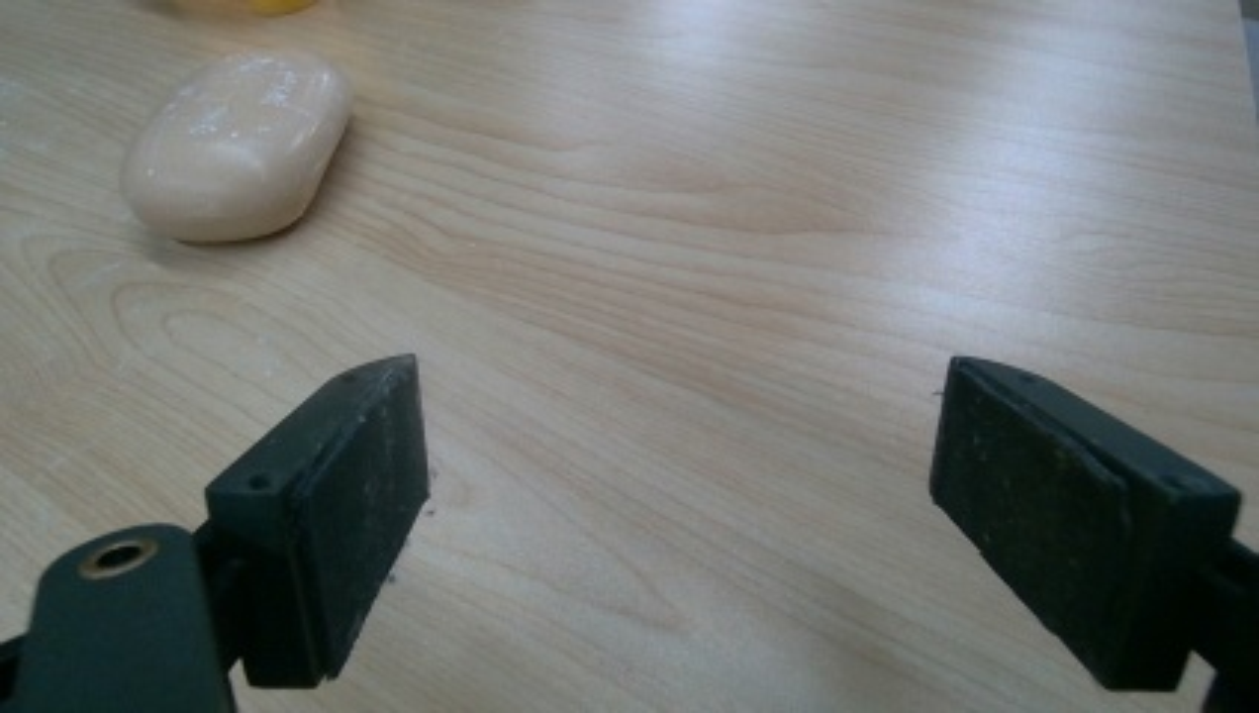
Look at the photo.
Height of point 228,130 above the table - 1.1 inches
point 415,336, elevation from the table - 0.0 inches
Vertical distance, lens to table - 4.7 inches
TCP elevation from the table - 1.2 inches
